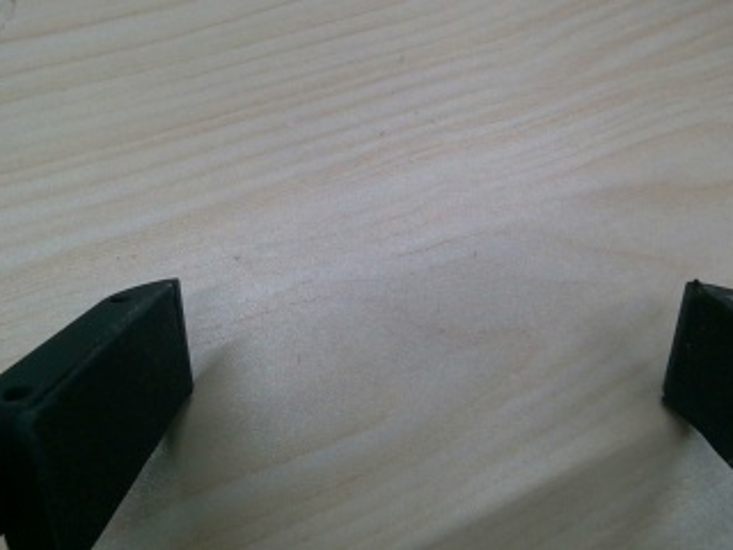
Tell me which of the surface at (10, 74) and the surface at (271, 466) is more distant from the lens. surface at (10, 74)
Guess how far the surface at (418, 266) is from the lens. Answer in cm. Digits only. 11.0
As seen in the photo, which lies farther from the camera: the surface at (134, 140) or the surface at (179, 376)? surface at (134, 140)
